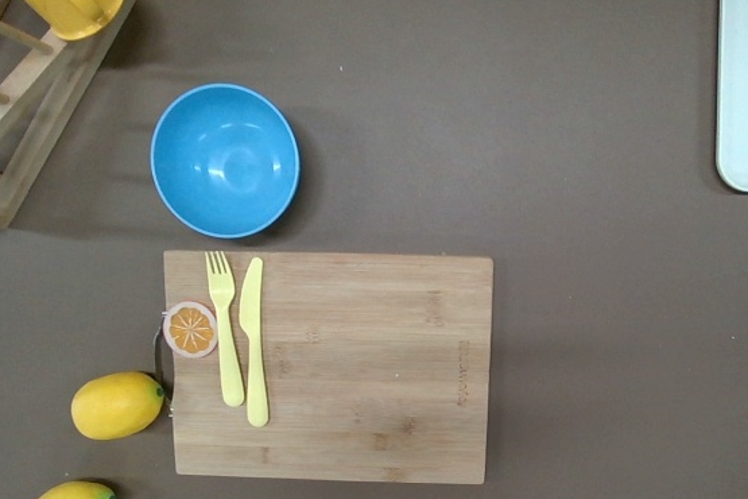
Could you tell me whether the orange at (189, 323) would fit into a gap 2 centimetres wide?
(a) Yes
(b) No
(b)
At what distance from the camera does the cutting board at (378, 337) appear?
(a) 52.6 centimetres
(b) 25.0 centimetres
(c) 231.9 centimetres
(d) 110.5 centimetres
(a)
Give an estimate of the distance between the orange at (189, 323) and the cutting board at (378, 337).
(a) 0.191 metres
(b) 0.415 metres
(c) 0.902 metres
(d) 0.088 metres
(a)
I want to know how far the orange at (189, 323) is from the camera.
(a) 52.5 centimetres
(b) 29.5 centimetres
(a)
